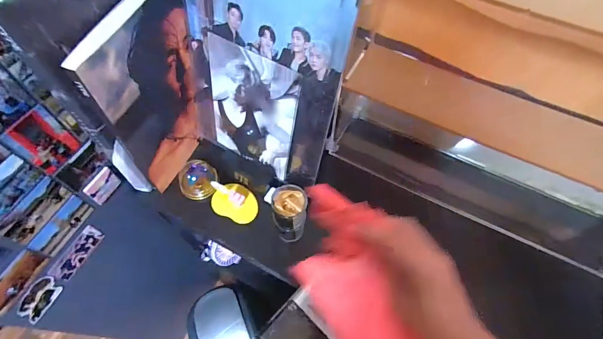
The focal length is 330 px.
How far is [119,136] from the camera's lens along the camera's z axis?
0.432 m

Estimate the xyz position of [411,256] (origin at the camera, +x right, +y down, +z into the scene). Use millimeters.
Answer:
(99, 79, 295)

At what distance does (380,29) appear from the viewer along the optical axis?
1.654 feet

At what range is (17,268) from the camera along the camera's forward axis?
44.8cm

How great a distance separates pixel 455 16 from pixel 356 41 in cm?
13.5

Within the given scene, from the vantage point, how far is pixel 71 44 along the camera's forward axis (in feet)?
1.112

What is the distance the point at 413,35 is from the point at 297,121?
22.1cm

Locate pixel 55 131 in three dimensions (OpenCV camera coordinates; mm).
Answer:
(-316, -49, 420)

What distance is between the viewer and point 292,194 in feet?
1.565

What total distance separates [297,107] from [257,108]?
6.9cm

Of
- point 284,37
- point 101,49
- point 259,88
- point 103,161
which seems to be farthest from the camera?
point 103,161

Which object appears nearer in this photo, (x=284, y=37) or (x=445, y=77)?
(x=284, y=37)

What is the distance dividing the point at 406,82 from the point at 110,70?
1.405ft

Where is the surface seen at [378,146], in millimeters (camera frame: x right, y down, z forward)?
(169, -52, 721)

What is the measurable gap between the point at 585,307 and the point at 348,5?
546 mm

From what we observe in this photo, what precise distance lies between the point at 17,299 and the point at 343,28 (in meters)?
0.576

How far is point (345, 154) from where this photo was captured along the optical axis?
732 mm

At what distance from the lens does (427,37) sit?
1.594ft

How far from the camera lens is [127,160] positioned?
49.4 cm

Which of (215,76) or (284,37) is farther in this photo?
(215,76)

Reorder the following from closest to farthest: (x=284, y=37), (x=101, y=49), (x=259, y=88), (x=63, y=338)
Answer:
(x=101, y=49), (x=284, y=37), (x=259, y=88), (x=63, y=338)

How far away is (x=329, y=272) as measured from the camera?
33.1 centimetres

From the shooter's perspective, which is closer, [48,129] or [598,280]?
[48,129]
